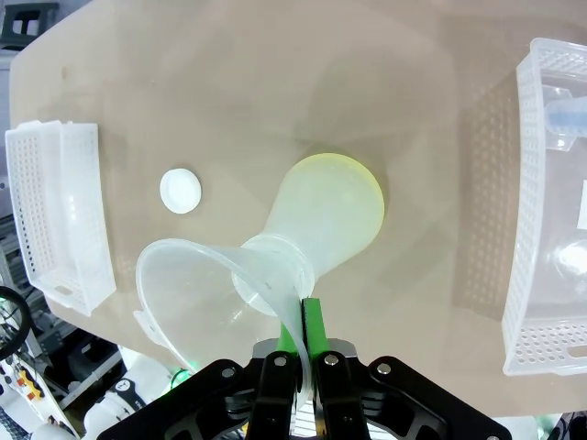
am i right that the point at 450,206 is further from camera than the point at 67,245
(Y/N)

N

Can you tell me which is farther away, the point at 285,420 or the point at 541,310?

The point at 541,310 is farther.

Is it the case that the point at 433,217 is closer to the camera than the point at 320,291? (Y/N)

Y

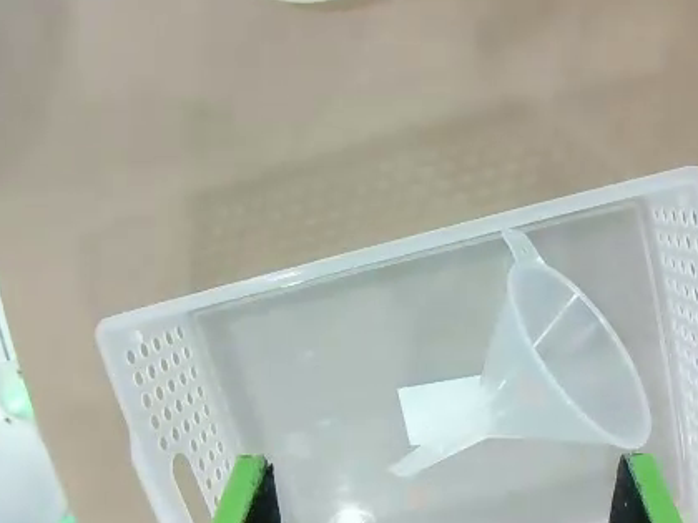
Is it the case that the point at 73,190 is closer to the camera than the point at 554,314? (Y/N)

N

